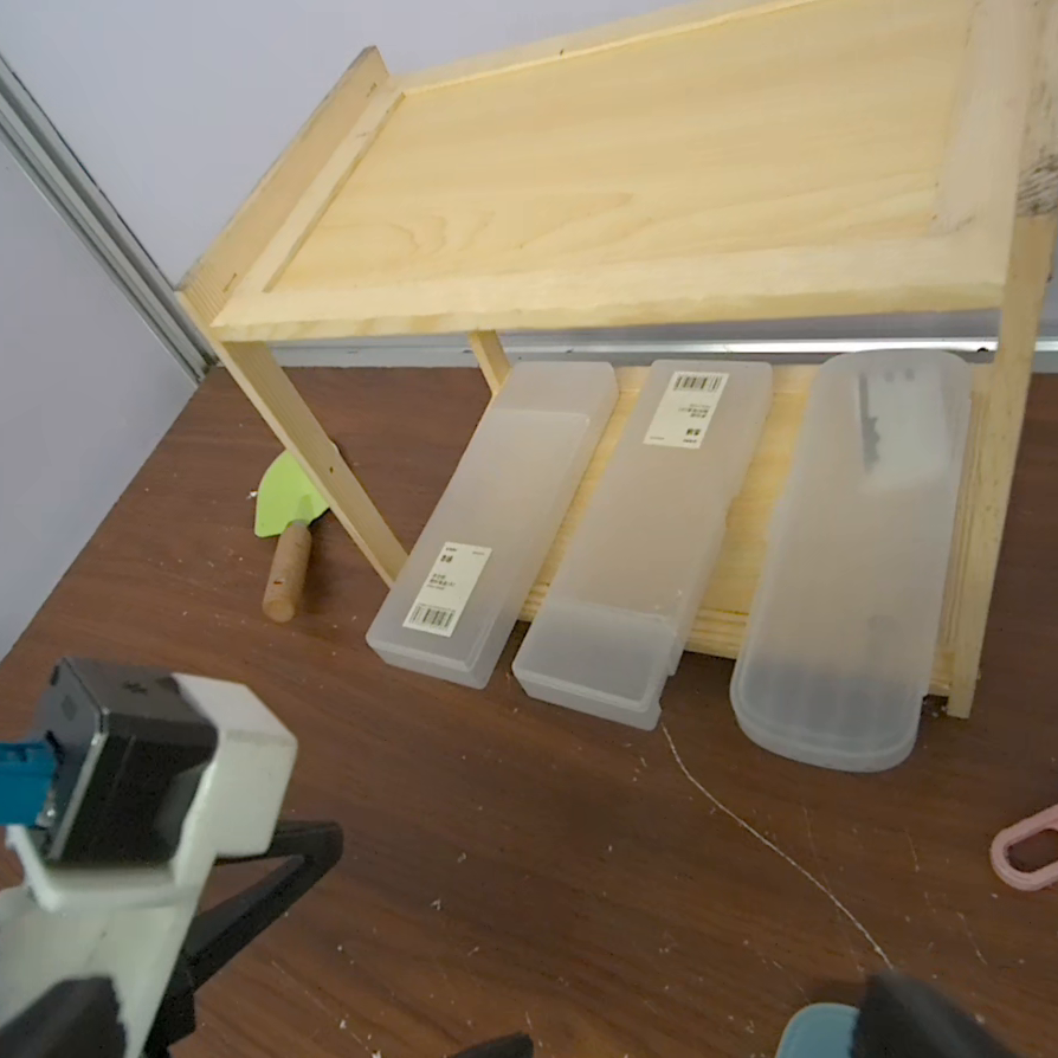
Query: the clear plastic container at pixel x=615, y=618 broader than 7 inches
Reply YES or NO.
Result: NO.
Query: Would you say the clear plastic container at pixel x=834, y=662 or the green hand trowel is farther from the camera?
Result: green hand trowel
